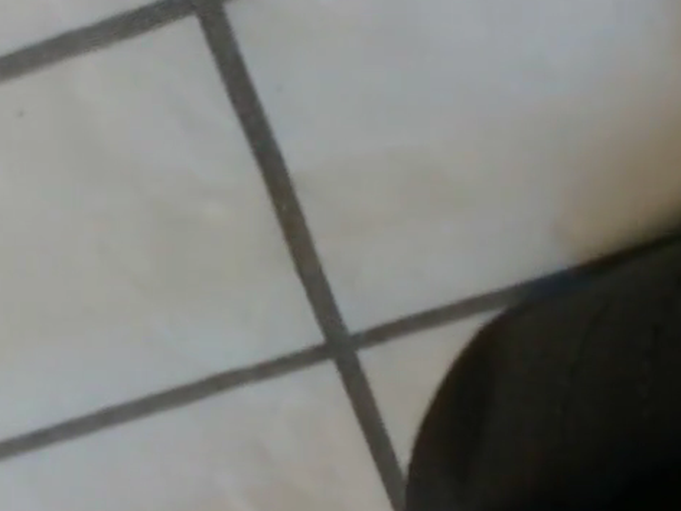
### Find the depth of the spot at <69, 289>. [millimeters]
129 millimeters

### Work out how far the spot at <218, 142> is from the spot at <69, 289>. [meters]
0.022 meters

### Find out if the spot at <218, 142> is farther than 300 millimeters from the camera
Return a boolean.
false

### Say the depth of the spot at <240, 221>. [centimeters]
12.7 centimeters

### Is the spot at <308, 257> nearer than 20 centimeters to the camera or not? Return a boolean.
true

